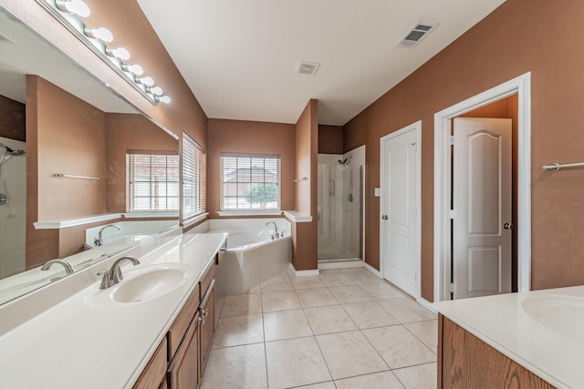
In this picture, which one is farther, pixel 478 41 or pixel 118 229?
pixel 478 41

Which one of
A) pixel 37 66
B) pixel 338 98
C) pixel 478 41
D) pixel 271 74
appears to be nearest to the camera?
pixel 37 66

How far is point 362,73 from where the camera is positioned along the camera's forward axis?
2539 mm

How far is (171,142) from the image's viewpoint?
2234 millimetres

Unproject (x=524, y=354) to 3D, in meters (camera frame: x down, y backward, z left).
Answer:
(0.47, -0.66, -0.68)

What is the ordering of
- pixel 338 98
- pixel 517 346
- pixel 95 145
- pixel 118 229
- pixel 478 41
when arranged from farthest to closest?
pixel 338 98
pixel 478 41
pixel 118 229
pixel 95 145
pixel 517 346

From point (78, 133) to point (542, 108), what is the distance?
264 centimetres

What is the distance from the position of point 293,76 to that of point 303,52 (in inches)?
18.3

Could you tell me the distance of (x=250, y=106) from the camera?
352 centimetres

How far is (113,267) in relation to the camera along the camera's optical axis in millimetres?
1144

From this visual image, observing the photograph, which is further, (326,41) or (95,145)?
(326,41)

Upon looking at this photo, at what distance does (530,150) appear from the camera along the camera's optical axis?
4.67 feet

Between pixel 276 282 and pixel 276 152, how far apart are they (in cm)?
239

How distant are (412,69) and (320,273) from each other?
289cm

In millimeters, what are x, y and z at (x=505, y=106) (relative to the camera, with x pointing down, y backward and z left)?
(-944, -2373, -2281)

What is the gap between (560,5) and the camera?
1.29 meters

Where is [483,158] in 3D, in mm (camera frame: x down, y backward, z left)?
(-351, -2139, -1837)

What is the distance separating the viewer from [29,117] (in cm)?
84

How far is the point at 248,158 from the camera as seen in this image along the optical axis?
4.28 m

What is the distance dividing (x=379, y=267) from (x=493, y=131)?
2099 millimetres

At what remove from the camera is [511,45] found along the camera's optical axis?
5.07ft

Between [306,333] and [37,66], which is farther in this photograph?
[306,333]

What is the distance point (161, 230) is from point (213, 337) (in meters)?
1.01
